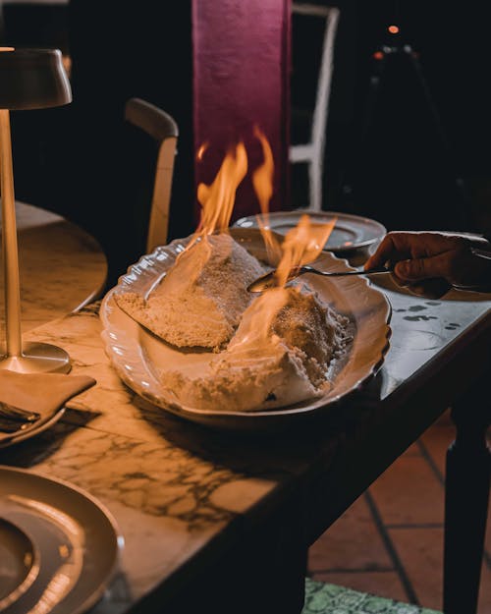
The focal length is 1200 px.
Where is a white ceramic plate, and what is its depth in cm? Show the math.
Position in the image: (157, 354)
Edge pixels: (104, 340), (389, 334)
Span in the image = √((389 − 104)² + (340 − 334)²) = 285 px
Real span ≈ 35.5 cm
Distance from the camera = focal length × real span ÷ span in the image = 1200 × 35.5 ÷ 285 = 149.5 cm
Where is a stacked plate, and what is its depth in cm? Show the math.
Position in the image: (340, 235)
Edge pixels: (240, 219), (385, 233)
Span in the image = √((385 − 240)² + (233 − 219)²) = 146 px
Real span ≈ 25.8 cm
Distance from the camera = focal length × real span ÷ span in the image = 1200 × 25.8 ÷ 146 = 212.1 cm
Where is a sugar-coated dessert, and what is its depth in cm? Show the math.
Position in the image: (267, 357)
Edge pixels: (183, 404), (342, 315)
Span in the image = √((342 − 183)² + (404 − 315)²) = 182 px
Real span ≈ 21.0 cm
Distance from the camera = focal length × real span ÷ span in the image = 1200 × 21.0 ÷ 182 = 138.5 cm
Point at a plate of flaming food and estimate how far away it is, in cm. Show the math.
Position in the image: (240, 328)
Edge pixels: (102, 322), (389, 328)
Span in the image = √((389 − 102)² + (328 − 322)²) = 287 px
Real span ≈ 36.1 cm
Distance from the camera = focal length × real span ÷ span in the image = 1200 × 36.1 ÷ 287 = 150.9 cm
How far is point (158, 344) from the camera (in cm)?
152.3
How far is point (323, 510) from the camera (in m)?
1.387
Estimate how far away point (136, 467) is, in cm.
131.0
